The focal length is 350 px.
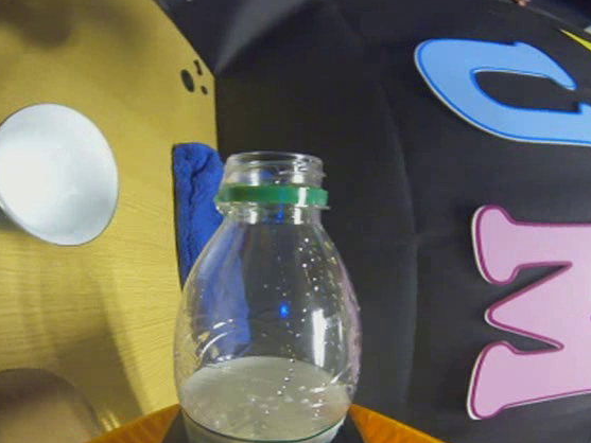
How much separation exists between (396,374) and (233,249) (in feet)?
1.527

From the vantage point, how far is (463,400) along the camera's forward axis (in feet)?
1.370

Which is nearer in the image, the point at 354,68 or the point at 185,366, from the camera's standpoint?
the point at 185,366

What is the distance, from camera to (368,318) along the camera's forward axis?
467 mm

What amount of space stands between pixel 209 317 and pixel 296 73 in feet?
1.677

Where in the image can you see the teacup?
(45, 172)

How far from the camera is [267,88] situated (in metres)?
0.518

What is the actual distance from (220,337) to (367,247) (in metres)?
0.397

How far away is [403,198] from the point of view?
0.462 metres

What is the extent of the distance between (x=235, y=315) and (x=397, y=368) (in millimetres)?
453

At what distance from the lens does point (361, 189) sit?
0.480m

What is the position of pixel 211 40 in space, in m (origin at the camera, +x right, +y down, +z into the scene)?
(-0.123, -0.346, 0.470)

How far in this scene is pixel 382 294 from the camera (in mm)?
464

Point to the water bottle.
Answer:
(266, 339)

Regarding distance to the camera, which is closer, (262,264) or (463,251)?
(262,264)

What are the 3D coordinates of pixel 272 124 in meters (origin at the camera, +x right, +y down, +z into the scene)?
(-0.034, -0.182, 0.533)

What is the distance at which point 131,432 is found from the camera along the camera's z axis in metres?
0.093

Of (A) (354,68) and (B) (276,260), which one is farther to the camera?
(A) (354,68)

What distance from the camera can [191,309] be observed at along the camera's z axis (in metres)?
0.099
